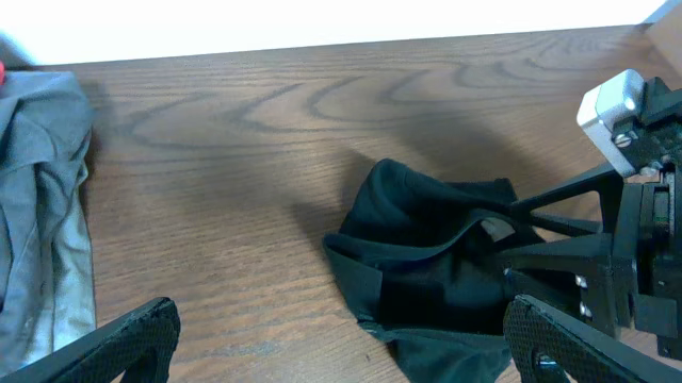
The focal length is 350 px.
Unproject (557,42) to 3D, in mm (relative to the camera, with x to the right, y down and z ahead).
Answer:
(404, -284, 646)

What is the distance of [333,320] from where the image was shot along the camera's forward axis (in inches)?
12.83

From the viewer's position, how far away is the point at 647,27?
0.75 metres

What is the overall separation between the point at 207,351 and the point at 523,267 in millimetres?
254

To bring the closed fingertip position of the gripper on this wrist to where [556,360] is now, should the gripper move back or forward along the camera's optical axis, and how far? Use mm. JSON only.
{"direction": "back", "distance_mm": 21}

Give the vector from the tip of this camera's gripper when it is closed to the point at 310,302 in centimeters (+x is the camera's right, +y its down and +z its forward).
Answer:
(-3.0, 7.1, 23.3)

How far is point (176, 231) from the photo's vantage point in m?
0.33

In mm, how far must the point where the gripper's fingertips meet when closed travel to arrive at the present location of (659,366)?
66

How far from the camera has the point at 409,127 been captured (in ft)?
1.50

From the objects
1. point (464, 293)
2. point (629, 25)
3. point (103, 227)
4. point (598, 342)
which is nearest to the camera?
point (598, 342)

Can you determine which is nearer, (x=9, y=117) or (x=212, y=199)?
(x=9, y=117)

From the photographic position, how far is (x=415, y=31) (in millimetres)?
530

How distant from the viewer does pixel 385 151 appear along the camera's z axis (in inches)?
16.90

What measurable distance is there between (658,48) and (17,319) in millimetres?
1087

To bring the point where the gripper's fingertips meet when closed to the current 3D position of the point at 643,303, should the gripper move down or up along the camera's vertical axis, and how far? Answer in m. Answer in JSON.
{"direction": "down", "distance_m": 0.019}

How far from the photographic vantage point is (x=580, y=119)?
165mm

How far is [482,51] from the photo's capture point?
0.57 m

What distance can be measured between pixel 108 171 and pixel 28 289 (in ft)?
0.46

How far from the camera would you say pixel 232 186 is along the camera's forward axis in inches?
14.16

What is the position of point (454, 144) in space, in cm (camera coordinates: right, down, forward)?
(14.8, -6.4, 46.3)

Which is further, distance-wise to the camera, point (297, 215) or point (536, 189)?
point (536, 189)

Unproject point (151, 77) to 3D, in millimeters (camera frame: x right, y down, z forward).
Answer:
(-220, -132, 393)

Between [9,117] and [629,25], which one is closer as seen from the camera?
[9,117]

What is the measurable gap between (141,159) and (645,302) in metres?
0.40

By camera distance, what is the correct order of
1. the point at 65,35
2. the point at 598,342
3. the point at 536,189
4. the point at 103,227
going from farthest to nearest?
the point at 536,189, the point at 65,35, the point at 103,227, the point at 598,342

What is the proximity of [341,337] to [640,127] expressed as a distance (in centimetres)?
27.1

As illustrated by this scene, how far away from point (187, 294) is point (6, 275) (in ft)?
0.40
